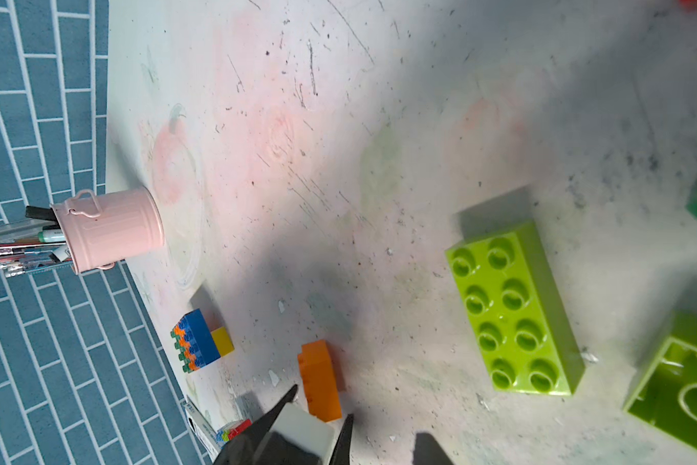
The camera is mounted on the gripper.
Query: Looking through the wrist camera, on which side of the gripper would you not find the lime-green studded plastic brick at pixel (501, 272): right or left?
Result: left
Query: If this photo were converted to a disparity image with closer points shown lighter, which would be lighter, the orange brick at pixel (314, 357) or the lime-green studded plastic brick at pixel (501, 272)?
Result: the lime-green studded plastic brick
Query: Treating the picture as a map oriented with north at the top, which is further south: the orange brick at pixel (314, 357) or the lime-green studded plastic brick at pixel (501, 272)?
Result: the orange brick
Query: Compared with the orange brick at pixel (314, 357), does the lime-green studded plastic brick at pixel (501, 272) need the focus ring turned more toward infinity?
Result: no
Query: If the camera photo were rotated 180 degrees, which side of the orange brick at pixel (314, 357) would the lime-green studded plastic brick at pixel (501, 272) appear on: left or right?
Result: left
